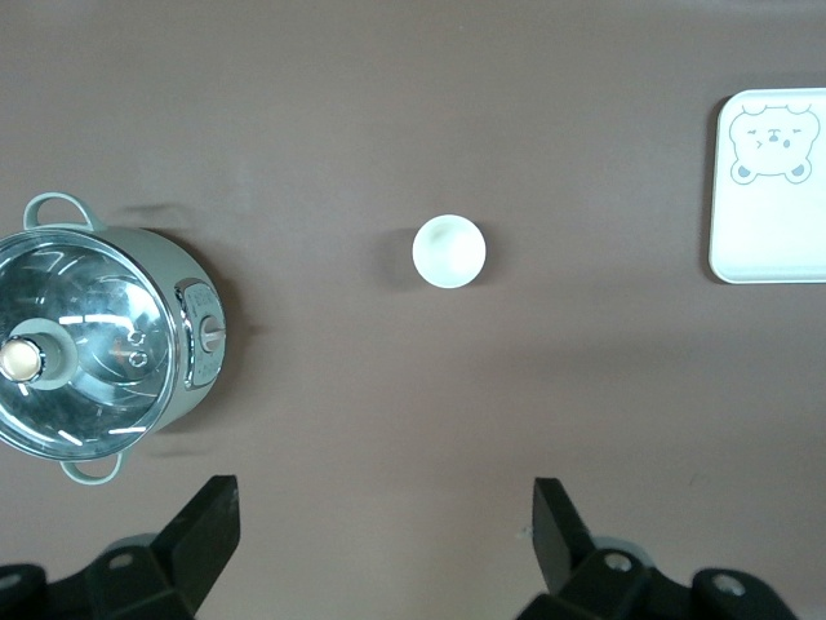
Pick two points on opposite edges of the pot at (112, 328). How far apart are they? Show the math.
Physical span ~ 26.3 cm
Edges: (35, 454), (147, 231)
Span in pixels = sqrt((147 - 35)**2 + (454 - 231)**2) = 250 px
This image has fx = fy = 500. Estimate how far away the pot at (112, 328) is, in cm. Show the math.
Depth = focal length * physical span / span in pixels = 500 * 26.3 / 250 = 52.6 cm
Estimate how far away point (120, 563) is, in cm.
10.3
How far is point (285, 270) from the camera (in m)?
0.62
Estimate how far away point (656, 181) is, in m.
0.59
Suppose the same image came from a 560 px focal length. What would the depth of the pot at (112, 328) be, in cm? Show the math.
Depth = focal length * physical span / span in pixels = 560 * 26.3 / 250 = 58.9 cm
